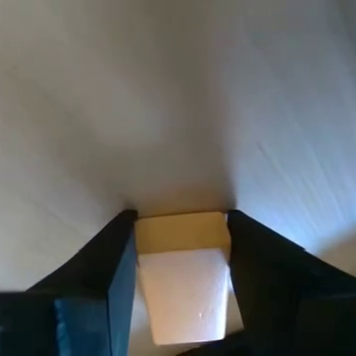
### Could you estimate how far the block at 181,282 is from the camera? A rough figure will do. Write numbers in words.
Four inches.

